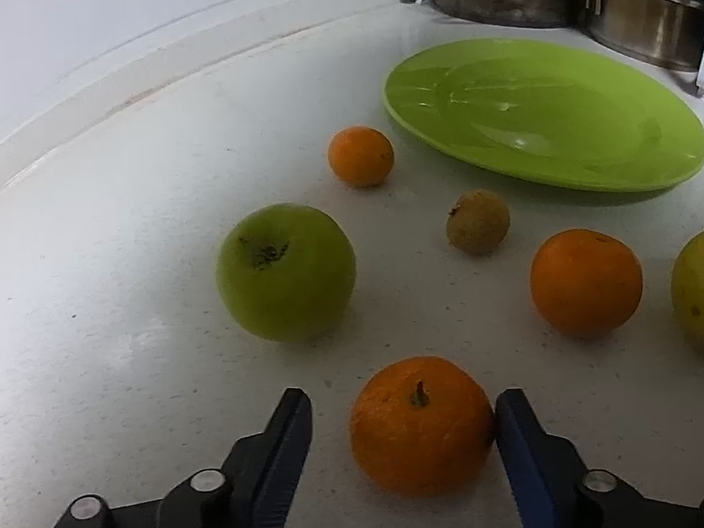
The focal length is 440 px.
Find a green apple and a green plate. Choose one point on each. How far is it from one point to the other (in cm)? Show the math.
Green apple: pixel (287, 262), depth ≈ 13.3 cm
Green plate: pixel (539, 112), depth ≈ 26.4 cm
Offset across the image ≈ 16.7 cm
Depth offset = 26.4 − 13.3 = 13.1 cm
Distance = √(offset across the image² + depth offset²) = √(16.7² + 13.1²) = 21.2 cm
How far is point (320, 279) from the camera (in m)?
0.14
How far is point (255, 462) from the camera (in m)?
0.08
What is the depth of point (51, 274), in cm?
19.9
